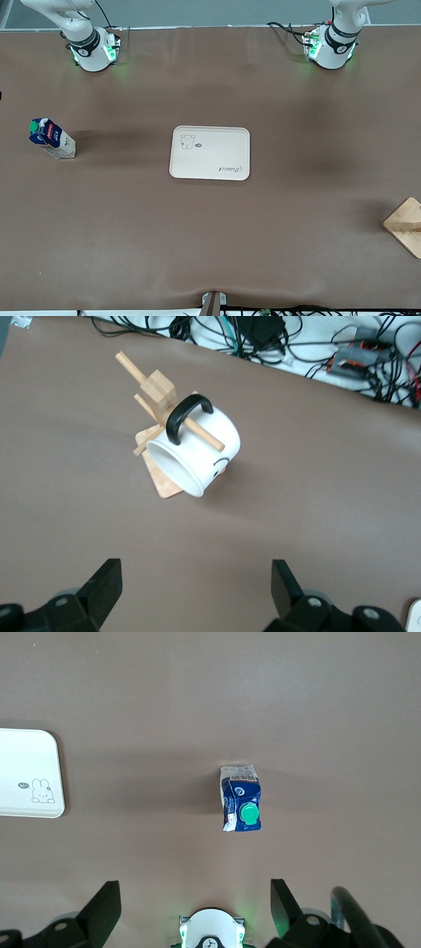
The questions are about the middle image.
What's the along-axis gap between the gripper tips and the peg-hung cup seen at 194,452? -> About 13.2 cm.
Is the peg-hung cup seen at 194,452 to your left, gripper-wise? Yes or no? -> Yes.
